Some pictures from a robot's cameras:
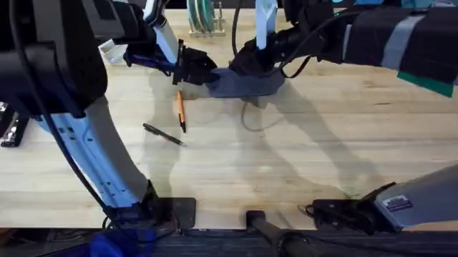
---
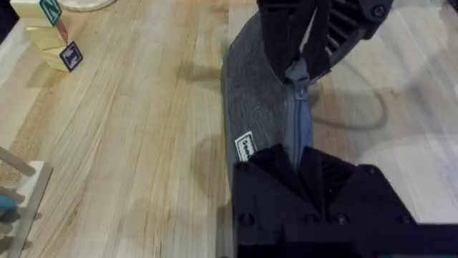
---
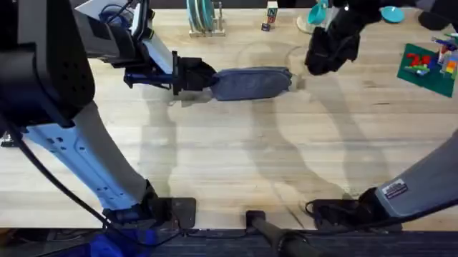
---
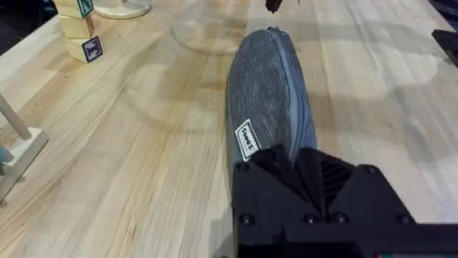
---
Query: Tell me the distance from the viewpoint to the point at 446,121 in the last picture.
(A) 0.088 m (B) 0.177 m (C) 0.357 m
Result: (C) 0.357 m
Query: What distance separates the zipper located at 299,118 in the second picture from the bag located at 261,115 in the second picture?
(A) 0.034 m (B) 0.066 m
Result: (A) 0.034 m
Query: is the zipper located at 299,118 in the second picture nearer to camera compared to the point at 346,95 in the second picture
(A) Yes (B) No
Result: (A) Yes
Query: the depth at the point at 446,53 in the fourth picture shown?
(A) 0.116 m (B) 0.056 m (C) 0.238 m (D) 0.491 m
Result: (D) 0.491 m
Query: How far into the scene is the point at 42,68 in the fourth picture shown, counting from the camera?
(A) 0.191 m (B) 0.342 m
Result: (B) 0.342 m
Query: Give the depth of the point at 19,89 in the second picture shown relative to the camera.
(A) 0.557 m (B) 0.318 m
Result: (B) 0.318 m
